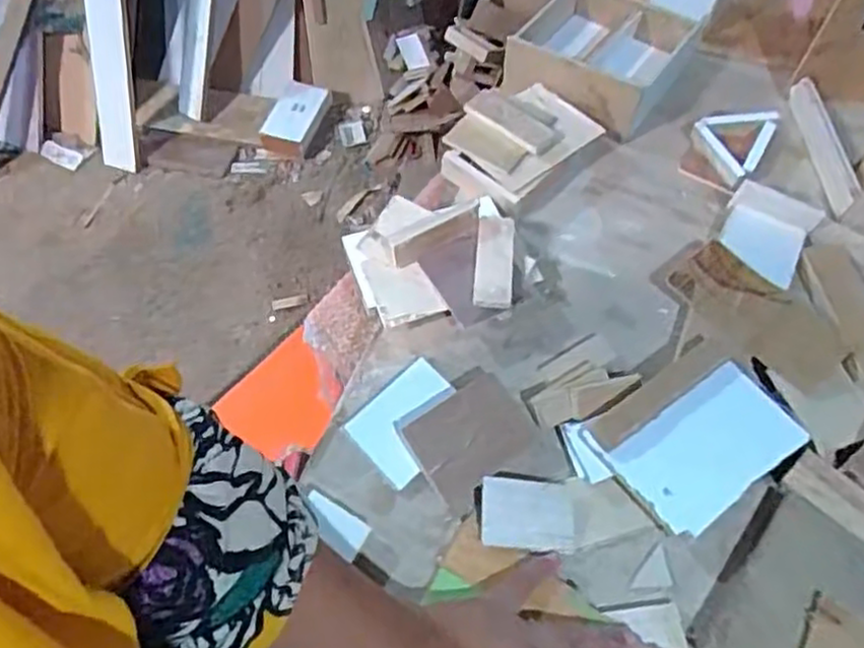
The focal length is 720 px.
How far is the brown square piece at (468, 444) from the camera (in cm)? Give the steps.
Endpoints: (424, 476), (521, 402)
Real span ≈ 9.2 cm
Span in the image = √((521 − 424)² + (476 − 402)²) = 122 px
Depth = focal length × real span / span in the image = 720 × 9.2 / 122 = 54.3 cm
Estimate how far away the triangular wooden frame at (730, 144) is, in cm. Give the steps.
Endpoints: (691, 131), (777, 130)
Real span ≈ 8.2 cm
Span in the image = √((777 − 691)² + (131 − 130)²) = 86 px
Depth = focal length × real span / span in the image = 720 × 8.2 / 86 = 68.7 cm
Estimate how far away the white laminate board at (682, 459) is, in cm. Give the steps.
Endpoints: (631, 493), (760, 386)
Real span ≈ 12.2 cm
Span in the image = √((760 − 631)² + (493 − 386)²) = 168 px
Depth = focal length × real span / span in the image = 720 × 12.2 / 168 = 52.3 cm
